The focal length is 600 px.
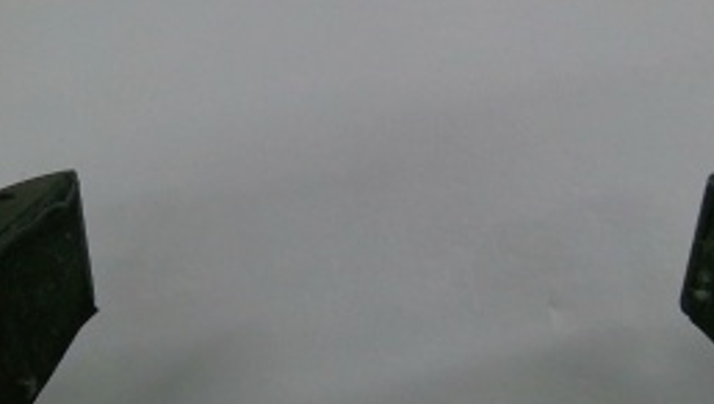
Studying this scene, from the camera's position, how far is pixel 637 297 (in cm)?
13.7

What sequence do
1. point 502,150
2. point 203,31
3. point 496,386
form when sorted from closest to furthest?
point 496,386
point 502,150
point 203,31

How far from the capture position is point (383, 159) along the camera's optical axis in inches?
6.29

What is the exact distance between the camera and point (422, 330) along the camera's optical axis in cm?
13.7

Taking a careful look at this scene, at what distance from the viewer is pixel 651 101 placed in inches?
6.28

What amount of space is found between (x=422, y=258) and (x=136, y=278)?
2.78 inches

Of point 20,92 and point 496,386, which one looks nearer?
point 496,386

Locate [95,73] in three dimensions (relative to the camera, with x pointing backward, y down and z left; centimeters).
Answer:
(-18.4, -4.1, 8.3)

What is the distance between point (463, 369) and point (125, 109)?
0.121 metres

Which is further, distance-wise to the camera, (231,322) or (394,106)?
(394,106)

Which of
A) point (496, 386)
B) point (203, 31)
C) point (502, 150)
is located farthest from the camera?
point (203, 31)

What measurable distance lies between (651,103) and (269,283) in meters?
0.108

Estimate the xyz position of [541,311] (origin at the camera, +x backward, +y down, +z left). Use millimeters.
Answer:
(-137, 24, -41)

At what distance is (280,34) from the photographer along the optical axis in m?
0.186

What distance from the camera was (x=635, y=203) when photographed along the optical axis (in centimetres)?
14.8

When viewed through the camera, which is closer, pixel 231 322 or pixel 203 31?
pixel 231 322

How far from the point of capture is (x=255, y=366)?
135 millimetres

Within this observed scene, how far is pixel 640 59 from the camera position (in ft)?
0.546

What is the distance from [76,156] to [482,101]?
0.382 feet

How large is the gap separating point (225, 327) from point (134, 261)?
3.1 centimetres

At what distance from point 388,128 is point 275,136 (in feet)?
0.103

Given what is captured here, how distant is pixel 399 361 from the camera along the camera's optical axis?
0.439 feet

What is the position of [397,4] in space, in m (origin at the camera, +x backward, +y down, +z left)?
(-0.188, -0.062, -0.012)
